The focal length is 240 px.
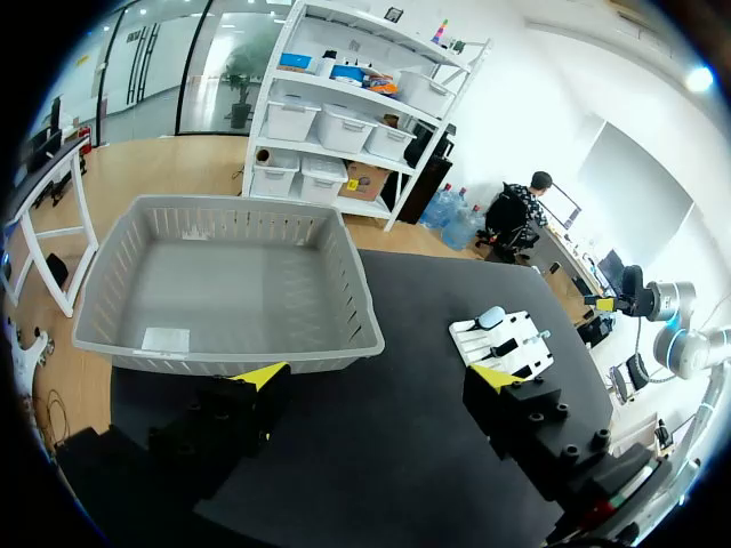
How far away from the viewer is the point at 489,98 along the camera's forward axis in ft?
5.087

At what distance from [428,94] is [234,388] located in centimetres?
162.3

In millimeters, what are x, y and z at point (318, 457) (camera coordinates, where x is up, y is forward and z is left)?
(-183, 192, 60)

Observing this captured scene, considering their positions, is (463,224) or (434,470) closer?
(434,470)

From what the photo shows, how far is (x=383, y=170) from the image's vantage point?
166.2 cm

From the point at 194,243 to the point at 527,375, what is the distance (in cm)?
59.3

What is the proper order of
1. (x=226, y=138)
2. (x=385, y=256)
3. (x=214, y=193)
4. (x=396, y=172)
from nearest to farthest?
1. (x=385, y=256)
2. (x=214, y=193)
3. (x=396, y=172)
4. (x=226, y=138)

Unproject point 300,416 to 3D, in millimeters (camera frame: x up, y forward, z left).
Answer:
(-146, 217, 81)

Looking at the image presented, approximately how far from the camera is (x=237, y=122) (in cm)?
210.3

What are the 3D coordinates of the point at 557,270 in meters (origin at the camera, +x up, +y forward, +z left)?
(0.061, 1.319, -1.249)

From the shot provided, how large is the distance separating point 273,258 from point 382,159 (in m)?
1.378

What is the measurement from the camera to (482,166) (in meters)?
2.141

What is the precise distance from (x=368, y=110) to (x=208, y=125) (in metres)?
2.226

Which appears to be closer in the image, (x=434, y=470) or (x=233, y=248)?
(x=434, y=470)

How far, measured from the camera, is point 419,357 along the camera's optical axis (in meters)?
0.333

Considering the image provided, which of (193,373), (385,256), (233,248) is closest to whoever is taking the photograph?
(193,373)

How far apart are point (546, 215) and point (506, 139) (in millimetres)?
1064

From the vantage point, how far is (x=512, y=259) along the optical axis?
82.15 inches

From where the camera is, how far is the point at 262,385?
78 millimetres

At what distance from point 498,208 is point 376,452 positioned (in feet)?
7.824

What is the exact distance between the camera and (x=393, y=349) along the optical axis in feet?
1.072

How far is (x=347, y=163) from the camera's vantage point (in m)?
1.599
